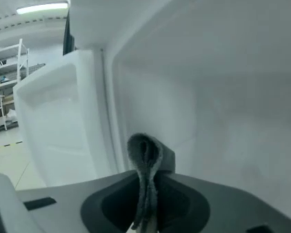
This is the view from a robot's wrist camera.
What's the camera depth reading for the surface at (103, 62), in m? Answer in a sentence.
Answer: The z-distance from the camera to the surface at (103, 62) is 0.125 m.
Which has the lower depth value, the surface at (63, 142) or the surface at (132, 186)? Answer in a sentence.
Answer: Of the surface at (63, 142) and the surface at (132, 186), the lower depth value goes to the surface at (132, 186).
Of the surface at (151, 192) and the surface at (201, 184), which lies nearer to the camera? Answer in a sentence.
Answer: Of the two, the surface at (151, 192) and the surface at (201, 184), the one nearest the camera is the surface at (201, 184).
Give me the depth of the surface at (105, 184). (Unit: m) Answer in a sentence.
Answer: The camera sees the surface at (105, 184) at a depth of 0.066 m.
Depth reading at the surface at (113, 185), in m? Tell me briefly.
Answer: The scene depth at the surface at (113, 185) is 0.066 m.
In the actual world, the surface at (113, 185) is how far from the surface at (151, 192), in m? Answer in a sentence.
Answer: The actual distance between the surface at (113, 185) and the surface at (151, 192) is close to 0.040 m.
How long would a straight line from the surface at (63, 142) to the surface at (105, 184) be, in m? Answer in a sentence.
Answer: A string stretched from the surface at (63, 142) to the surface at (105, 184) would measure 0.190 m.
